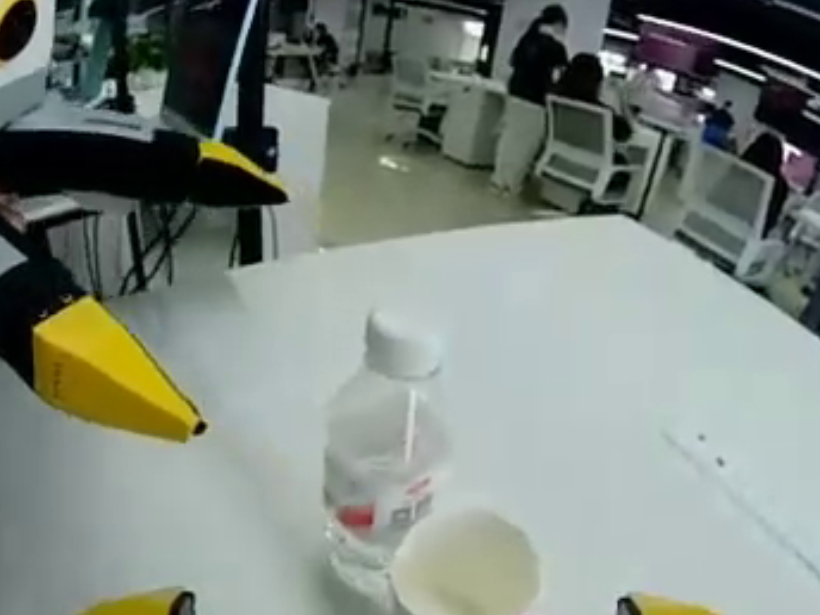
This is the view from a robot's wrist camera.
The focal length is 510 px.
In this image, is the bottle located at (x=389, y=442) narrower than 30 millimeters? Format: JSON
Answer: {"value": false}
